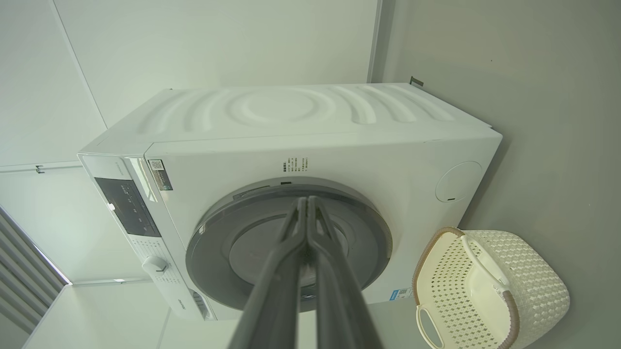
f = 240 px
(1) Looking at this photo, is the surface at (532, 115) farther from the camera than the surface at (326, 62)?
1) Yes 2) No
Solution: 2
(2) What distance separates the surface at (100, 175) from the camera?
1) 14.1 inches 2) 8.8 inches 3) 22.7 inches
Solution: 1
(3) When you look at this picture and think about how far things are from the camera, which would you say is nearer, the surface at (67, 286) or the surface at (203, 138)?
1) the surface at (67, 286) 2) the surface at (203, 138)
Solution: 2
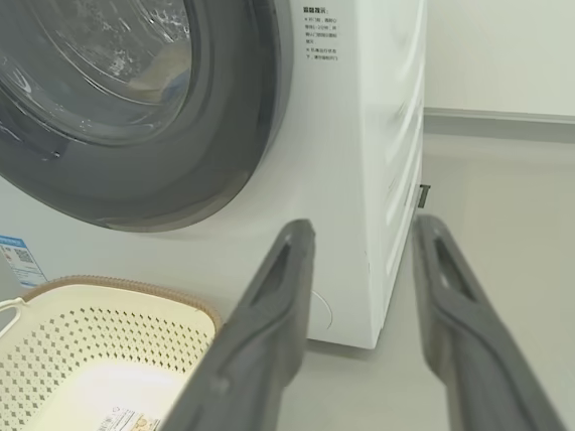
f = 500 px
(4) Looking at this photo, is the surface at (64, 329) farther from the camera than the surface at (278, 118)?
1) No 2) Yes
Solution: 2
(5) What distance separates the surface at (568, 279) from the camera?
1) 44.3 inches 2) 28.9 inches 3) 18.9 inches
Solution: 2
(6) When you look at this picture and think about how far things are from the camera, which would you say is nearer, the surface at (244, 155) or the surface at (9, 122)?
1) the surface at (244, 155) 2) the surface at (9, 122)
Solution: 1
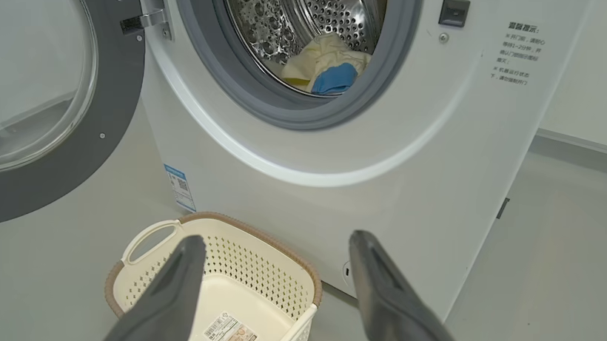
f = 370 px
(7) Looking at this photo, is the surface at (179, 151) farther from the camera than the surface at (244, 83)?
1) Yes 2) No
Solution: 1
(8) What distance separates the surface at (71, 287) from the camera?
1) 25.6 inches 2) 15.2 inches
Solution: 1
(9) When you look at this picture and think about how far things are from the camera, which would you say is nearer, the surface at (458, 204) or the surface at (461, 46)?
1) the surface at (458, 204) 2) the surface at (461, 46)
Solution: 2
